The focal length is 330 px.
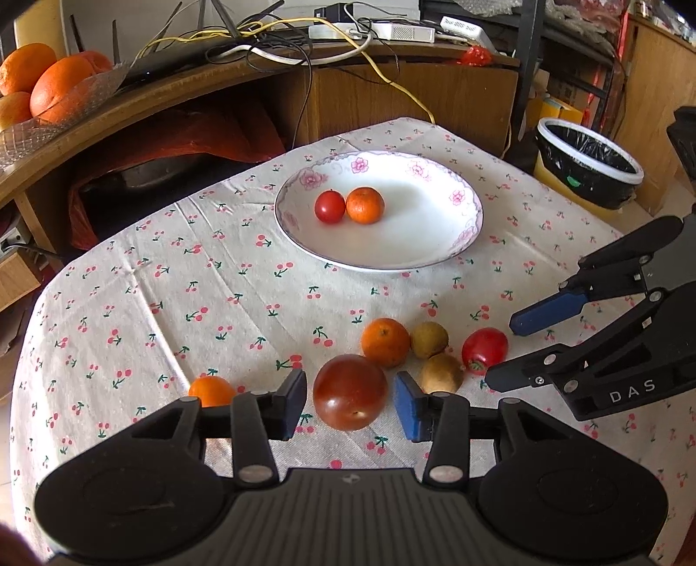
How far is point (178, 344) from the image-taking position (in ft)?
0.699

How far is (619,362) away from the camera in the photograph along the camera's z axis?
0.093 m

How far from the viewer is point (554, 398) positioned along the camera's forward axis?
18.4 cm

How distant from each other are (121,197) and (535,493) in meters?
0.525

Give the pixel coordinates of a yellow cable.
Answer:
(391, 83)

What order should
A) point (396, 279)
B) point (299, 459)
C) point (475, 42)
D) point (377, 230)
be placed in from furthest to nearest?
point (475, 42), point (377, 230), point (396, 279), point (299, 459)

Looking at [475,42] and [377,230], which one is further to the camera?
[475,42]

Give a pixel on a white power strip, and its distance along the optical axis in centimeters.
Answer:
(404, 31), 42.5 centimeters

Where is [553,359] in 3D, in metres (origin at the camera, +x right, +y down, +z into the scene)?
(0.099, 0.028, 0.133)

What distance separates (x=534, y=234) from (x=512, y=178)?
0.107m

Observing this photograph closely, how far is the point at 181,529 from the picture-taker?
0.040 meters

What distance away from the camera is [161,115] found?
0.373 metres

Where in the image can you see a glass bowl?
[66,103]

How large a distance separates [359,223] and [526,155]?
0.710 meters

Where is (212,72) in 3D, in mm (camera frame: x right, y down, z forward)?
(-153, -256, 270)

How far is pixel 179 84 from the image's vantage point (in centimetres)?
25.5

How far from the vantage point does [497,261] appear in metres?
0.266

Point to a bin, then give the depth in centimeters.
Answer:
[587,169], 43.0 centimeters

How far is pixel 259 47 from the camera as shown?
300 mm

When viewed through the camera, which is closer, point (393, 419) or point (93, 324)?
point (393, 419)

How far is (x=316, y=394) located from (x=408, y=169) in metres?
0.259
